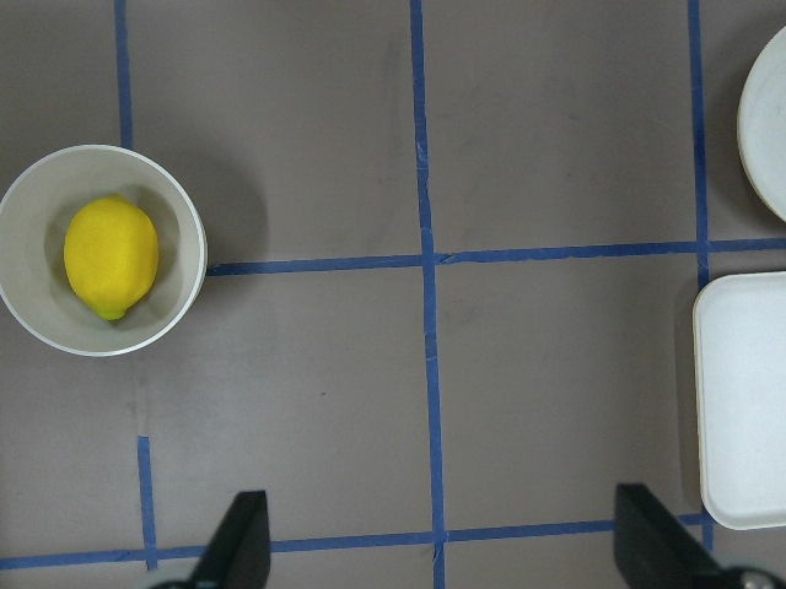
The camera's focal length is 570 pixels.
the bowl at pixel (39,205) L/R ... left
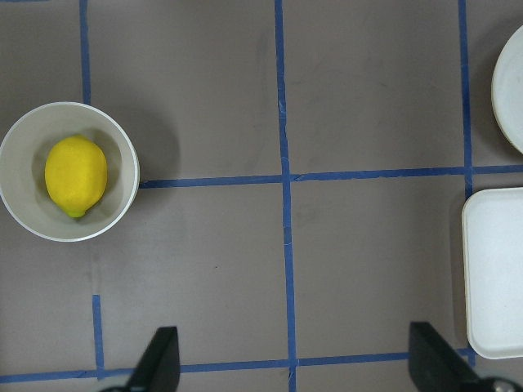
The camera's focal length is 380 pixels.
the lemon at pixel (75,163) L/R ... left
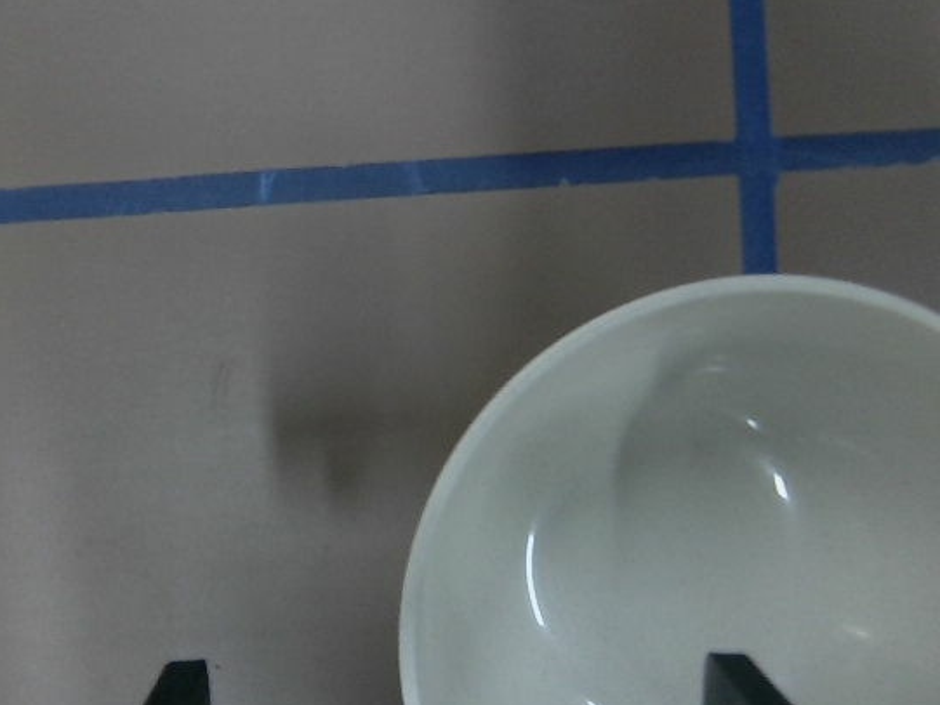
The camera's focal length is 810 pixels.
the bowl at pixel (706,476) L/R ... right
